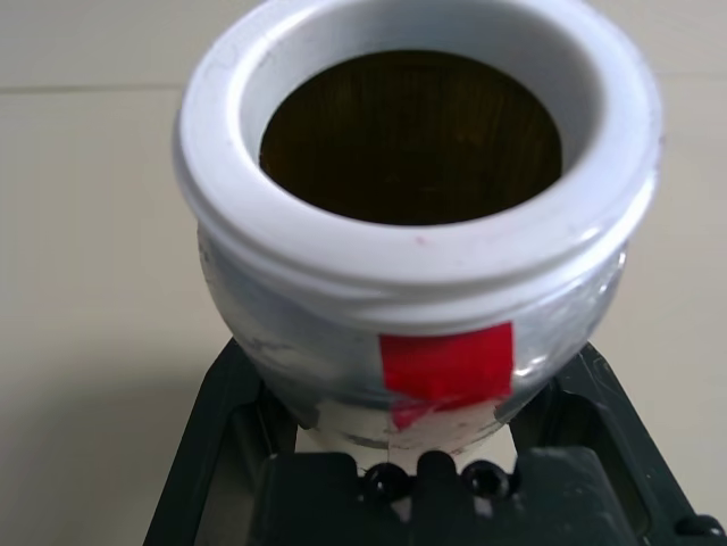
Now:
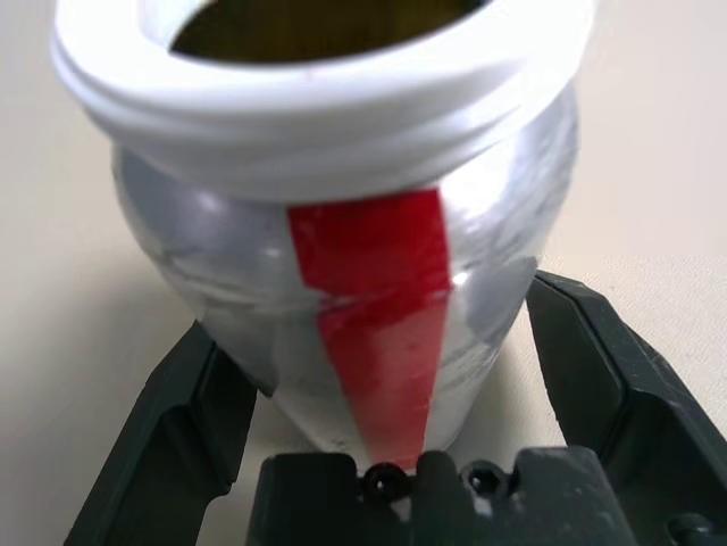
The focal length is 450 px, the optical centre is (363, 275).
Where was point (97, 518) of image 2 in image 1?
on the gripper
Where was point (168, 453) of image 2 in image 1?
on the gripper
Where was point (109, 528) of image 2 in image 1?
on the gripper
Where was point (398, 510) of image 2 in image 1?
on the gripper
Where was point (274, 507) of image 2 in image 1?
on the gripper
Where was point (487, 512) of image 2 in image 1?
on the gripper
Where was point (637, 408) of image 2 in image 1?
on the gripper
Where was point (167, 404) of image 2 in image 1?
on the gripper
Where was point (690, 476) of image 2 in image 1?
on the gripper
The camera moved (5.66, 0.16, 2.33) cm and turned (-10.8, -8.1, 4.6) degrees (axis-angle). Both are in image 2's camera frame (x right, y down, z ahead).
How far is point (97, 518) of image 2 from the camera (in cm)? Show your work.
Match in image 1: it moves with the camera, so can't triangulate
Estimated depth: about 6.0 cm
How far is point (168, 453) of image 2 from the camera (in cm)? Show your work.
Match in image 1: it moves with the camera, so can't triangulate
Estimated depth: about 7.4 cm
